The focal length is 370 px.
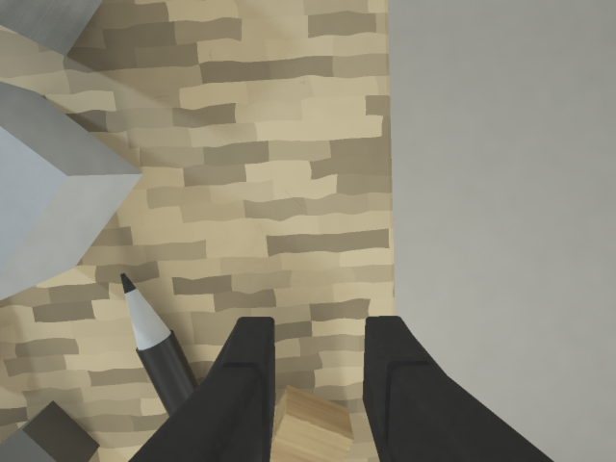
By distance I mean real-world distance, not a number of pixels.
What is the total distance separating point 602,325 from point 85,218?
145.6 centimetres

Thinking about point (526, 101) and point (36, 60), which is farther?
point (526, 101)

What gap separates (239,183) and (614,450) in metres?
1.667

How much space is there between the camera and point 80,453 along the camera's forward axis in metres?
0.191

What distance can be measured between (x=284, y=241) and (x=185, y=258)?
51mm

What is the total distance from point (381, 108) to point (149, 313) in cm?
14.9

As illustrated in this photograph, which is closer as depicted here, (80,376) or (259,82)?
(259,82)

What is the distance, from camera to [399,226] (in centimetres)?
109.2

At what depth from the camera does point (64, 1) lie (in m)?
0.149

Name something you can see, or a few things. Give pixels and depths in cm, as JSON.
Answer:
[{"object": "marker", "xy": [159, 351], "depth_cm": 17.6}, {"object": "block", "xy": [310, 429], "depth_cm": 17.8}]

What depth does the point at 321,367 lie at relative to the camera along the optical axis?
0.654ft

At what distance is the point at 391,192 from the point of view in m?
0.186

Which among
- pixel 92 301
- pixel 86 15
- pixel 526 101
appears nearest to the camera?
pixel 86 15

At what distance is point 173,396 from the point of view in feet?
0.589

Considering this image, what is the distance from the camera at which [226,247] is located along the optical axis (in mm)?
187

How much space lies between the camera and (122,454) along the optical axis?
205 millimetres

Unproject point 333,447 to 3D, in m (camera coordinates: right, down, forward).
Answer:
(0.012, 0.104, 0.180)

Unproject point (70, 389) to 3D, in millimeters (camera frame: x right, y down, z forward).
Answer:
(-126, 84, 198)
